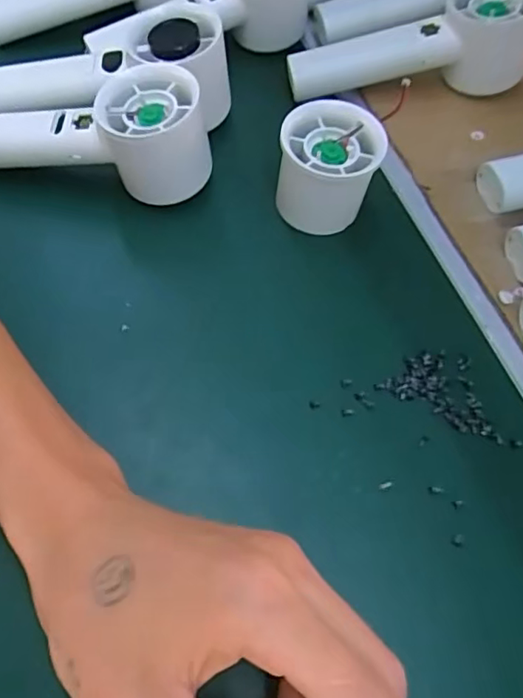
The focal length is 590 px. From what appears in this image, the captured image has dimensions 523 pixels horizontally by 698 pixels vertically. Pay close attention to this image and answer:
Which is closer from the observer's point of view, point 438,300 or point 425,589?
point 425,589

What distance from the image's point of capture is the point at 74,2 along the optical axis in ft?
1.288

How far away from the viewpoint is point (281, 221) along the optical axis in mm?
356

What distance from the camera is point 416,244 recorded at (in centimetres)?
34.7

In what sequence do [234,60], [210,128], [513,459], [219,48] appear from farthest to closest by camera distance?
[234,60] → [210,128] → [219,48] → [513,459]

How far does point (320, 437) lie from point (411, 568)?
0.228 feet

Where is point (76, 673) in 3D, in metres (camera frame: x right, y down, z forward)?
(-0.055, 0.096, 0.172)

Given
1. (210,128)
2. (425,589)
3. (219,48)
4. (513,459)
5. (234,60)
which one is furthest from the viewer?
(234,60)

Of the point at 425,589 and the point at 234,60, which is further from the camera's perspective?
the point at 234,60

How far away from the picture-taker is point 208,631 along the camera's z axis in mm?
164

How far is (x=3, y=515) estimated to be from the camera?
0.207m

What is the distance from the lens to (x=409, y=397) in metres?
0.304

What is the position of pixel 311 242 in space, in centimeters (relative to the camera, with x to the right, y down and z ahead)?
(2.9, -6.4, 35.2)

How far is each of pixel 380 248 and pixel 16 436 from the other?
0.228 meters

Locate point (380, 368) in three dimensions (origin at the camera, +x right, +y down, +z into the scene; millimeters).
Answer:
(61, 10, 309)

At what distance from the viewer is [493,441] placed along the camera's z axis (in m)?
0.297

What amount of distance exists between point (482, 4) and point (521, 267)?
174 mm

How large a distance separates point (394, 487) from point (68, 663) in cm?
16.3

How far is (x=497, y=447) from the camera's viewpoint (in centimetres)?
29.5

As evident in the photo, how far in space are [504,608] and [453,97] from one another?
310mm

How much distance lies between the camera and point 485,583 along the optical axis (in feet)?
0.869

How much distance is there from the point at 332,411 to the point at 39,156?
8.60 inches
